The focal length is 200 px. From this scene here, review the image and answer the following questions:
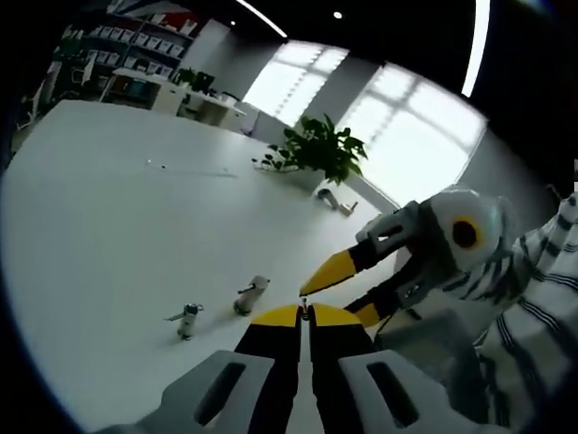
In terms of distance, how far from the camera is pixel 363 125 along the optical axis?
7.912ft

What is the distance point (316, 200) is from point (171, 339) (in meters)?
0.798

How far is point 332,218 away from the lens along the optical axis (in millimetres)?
792

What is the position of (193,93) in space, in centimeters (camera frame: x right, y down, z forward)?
(-149.9, -188.4, 236.6)

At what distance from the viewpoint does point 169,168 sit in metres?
0.426

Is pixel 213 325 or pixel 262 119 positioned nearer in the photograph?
pixel 213 325

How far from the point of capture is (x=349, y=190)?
5.802 feet

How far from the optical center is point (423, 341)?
0.783ft

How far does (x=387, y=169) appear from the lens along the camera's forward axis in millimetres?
2280

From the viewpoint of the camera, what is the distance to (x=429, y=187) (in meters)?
1.984

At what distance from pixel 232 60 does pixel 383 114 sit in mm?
4572

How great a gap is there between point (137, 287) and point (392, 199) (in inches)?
101.41

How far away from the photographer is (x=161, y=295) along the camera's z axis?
19.4 cm

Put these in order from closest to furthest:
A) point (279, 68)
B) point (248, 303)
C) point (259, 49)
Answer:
point (248, 303), point (279, 68), point (259, 49)

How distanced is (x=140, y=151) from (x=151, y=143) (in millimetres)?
78

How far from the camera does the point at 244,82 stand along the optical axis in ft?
12.633

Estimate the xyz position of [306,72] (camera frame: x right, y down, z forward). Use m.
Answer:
(0.281, -2.668, 2.967)

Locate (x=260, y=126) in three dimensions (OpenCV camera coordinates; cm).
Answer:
(-25.3, -78.9, 159.6)

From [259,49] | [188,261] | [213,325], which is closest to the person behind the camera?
[213,325]

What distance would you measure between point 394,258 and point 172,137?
1.074 metres

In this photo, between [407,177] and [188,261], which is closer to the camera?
[188,261]

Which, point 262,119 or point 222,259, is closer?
point 222,259

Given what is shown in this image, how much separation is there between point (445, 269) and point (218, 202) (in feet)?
1.439
